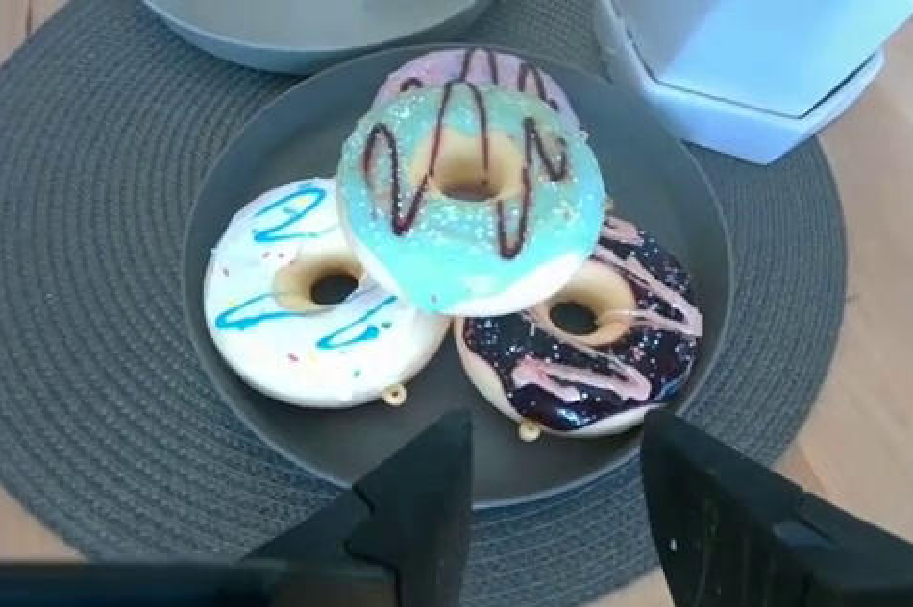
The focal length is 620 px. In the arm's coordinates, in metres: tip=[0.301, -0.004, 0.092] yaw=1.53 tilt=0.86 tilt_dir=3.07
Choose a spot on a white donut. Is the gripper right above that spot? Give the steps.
White donut: at (327, 356)
Going straight down, the gripper lands at: (528, 558)
Error right in the image ≈ -0.064 m
Error up in the image ≈ 0.053 m
Image right, in the arm's axes = (cos(yaw), sin(yaw)) = (cos(1.53), sin(1.53)) = (0.041, 0.999)
Image up, in the arm's axes = (-sin(yaw), cos(yaw)) = (-0.999, 0.041)
Move = error right * image right + error up * image up = -0.064 * (0.041, 0.999) + 0.053 * (-0.999, 0.041) = (-0.056, -0.062) m
Target = tip + move = (0.301, -0.004) + (-0.056, -0.062) = (0.245, -0.066) m
Distance to move = sqrt((-0.056)^2 + (-0.062)^2) = 0.084 m
Lined up (within 0.02 m)? 0.084 >= 0.02, so no
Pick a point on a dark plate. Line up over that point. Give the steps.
Dark plate: at (281, 152)
Going straight down, the gripper lands at: (528, 558)
Error right in the image ≈ -0.099 m
Error up in the image ≈ 0.153 m
Image right, in the arm's axes = (cos(yaw), sin(yaw)) = (cos(1.53), sin(1.53)) = (0.041, 0.999)
Image up, in the arm's axes = (-sin(yaw), cos(yaw)) = (-0.999, 0.041)
Move = error right * image right + error up * image up = -0.099 * (0.041, 0.999) + 0.153 * (-0.999, 0.041) = (-0.157, -0.093) m
Target = tip + move = (0.301, -0.004) + (-0.157, -0.093) = (0.144, -0.097) m
Distance to move = sqrt((-0.157)^2 + (-0.093)^2) = 0.182 m
Lined up before moving (within 0.02 m)? 0.182 >= 0.02, so no
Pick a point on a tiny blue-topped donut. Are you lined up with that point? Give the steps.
Tiny blue-topped donut: at (473, 198)
Going straight down, the gripper lands at: (528, 558)
Error right in the image ≈ -0.020 m
Error up in the image ≈ 0.098 m
Image right, in the arm's axes = (cos(yaw), sin(yaw)) = (cos(1.53), sin(1.53)) = (0.041, 0.999)
Image up, in the arm's axes = (-sin(yaw), cos(yaw)) = (-0.999, 0.041)
Move = error right * image right + error up * image up = -0.020 * (0.041, 0.999) + 0.098 * (-0.999, 0.041) = (-0.099, -0.016) m
Target = tip + move = (0.301, -0.004) + (-0.099, -0.016) = (0.202, -0.020) m
Distance to move = sqrt((-0.099)^2 + (-0.016)^2) = 0.100 m
Lined up (within 0.02 m)? 0.100 >= 0.02, so no
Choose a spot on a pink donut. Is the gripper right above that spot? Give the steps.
Pink donut: at (481, 66)
Going straight down, the gripper lands at: (528, 558)
Error right in the image ≈ -0.019 m
Error up in the image ≈ 0.183 m
Image right, in the arm's axes = (cos(yaw), sin(yaw)) = (cos(1.53), sin(1.53)) = (0.041, 0.999)
Image up, in the arm's axes = (-sin(yaw), cos(yaw)) = (-0.999, 0.041)
Move = error right * image right + error up * image up = -0.019 * (0.041, 0.999) + 0.183 * (-0.999, 0.041) = (-0.184, -0.011) m
Target = tip + move = (0.301, -0.004) + (-0.184, -0.011) = (0.117, -0.015) m
Distance to move = sqrt((-0.184)^2 + (-0.011)^2) = 0.184 m
Lined up (within 0.02 m)? 0.184 >= 0.02, so no
